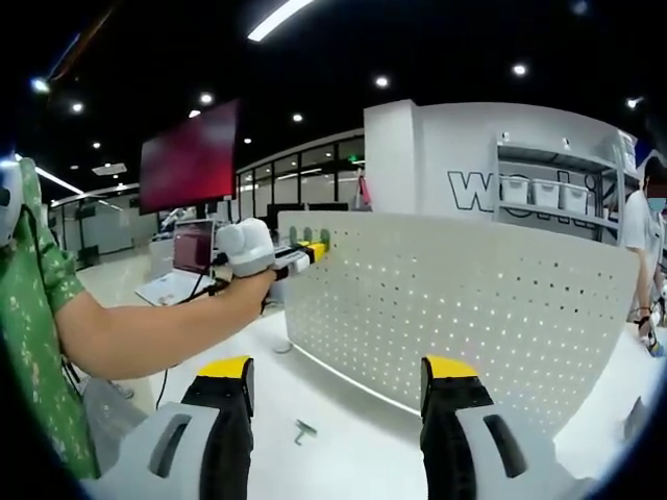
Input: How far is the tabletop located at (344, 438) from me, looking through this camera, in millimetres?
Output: 295
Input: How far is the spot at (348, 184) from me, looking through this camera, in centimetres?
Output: 382.3
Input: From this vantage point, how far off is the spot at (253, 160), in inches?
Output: 199.9
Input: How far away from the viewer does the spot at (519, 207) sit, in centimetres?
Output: 141.4
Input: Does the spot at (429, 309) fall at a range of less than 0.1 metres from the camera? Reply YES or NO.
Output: NO.
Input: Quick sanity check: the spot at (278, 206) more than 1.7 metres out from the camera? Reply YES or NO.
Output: YES.
